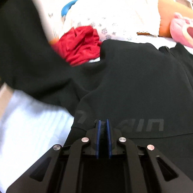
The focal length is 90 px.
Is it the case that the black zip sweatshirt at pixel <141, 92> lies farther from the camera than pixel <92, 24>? no
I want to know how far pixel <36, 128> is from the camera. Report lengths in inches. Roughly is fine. 7 in
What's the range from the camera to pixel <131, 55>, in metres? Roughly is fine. 0.17 m
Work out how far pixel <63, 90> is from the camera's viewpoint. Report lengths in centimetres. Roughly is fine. 19 cm
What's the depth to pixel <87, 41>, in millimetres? 326 mm
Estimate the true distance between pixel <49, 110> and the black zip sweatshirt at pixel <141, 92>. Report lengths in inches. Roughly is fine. 8 in
